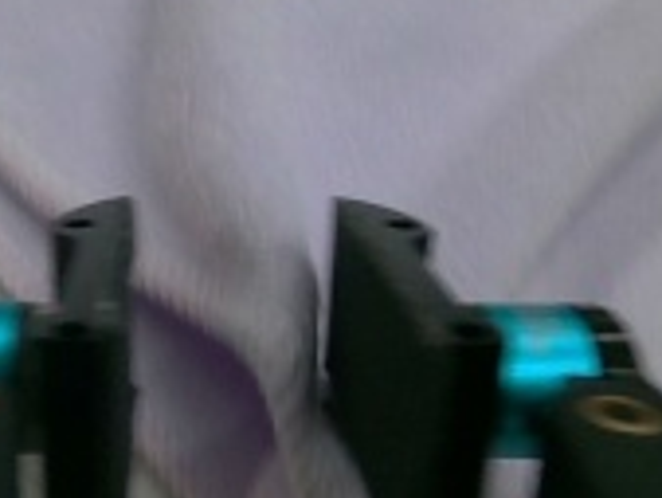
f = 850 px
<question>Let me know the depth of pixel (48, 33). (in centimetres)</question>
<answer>About 15.5 cm.</answer>
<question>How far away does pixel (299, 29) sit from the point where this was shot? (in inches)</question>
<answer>Looks like 6.9 in.</answer>
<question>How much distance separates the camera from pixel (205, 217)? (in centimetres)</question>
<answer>Depth: 12.8 cm.</answer>
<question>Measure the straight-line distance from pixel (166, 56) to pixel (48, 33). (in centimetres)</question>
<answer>I get 2.4 cm.</answer>
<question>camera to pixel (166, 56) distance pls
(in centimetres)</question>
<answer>Estimated at 15.5 cm.</answer>
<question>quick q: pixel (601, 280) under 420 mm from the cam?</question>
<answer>yep</answer>
